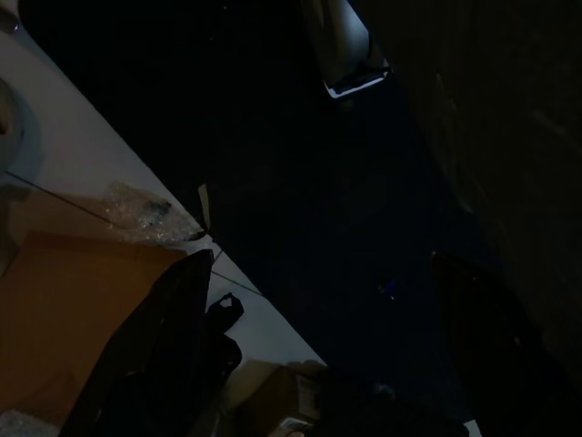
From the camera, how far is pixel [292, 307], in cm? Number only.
87.3
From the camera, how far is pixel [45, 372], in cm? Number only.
47.5
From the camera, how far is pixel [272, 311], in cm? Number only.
85.4
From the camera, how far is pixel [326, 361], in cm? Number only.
97.4
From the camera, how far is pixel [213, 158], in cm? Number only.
69.1
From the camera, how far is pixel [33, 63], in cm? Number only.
56.3
